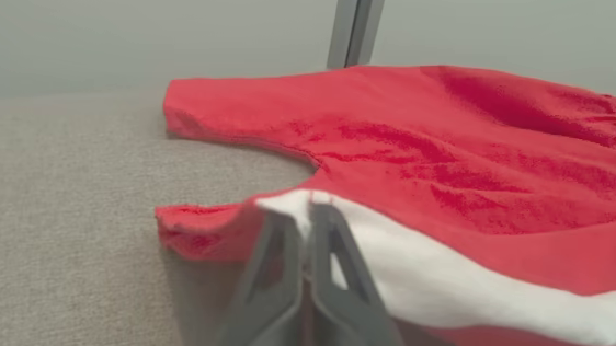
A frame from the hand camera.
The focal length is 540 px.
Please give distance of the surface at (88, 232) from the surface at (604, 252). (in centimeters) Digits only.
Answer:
21.1
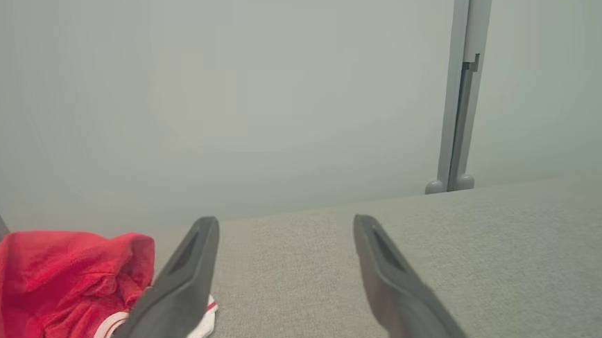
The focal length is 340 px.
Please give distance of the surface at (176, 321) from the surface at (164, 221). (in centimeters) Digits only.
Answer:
72.2
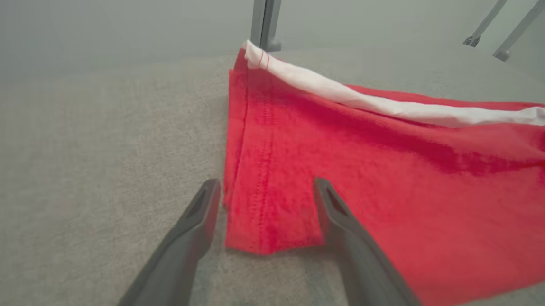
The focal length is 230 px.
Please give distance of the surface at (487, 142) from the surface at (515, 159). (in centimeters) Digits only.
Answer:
2.4
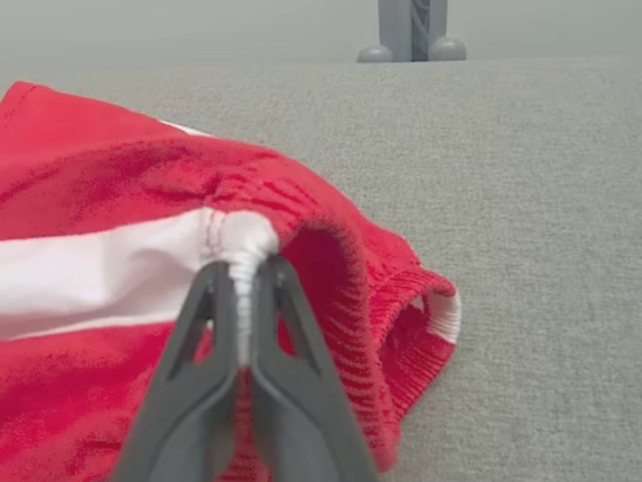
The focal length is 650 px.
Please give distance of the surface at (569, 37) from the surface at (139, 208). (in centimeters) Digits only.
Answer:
67.0
